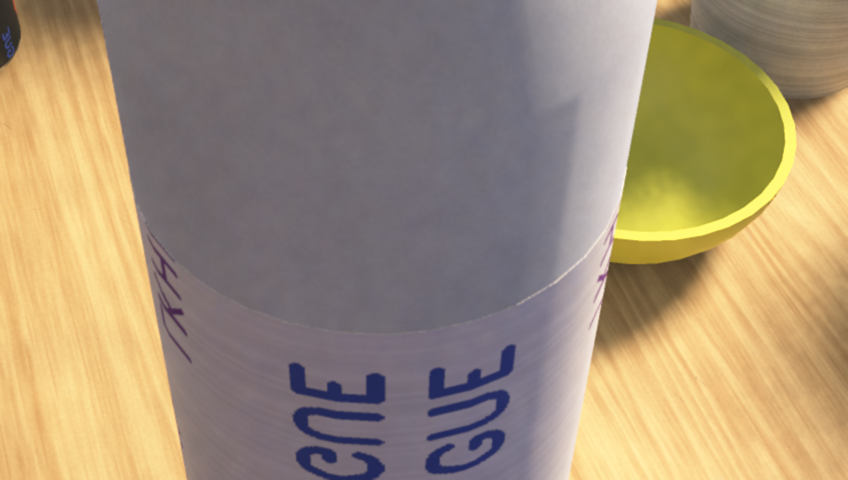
The point at x=369, y=307 sits 18.7 cm from the camera.
The estimated distance from the point at x=369, y=307 to the point at x=379, y=148 is 3.0 cm.
From the viewpoint of this photo, the point at x=379, y=148 is 16.5 cm away.
Looking at the point at x=41, y=64 and the point at x=588, y=445, the camera sits closer to the point at x=588, y=445.
The distance from the camera to the point at x=418, y=422 is 20.8 cm.
Subtracting the depth of the point at x=163, y=128 from that of the point at x=813, y=5 gives 23.7 cm.
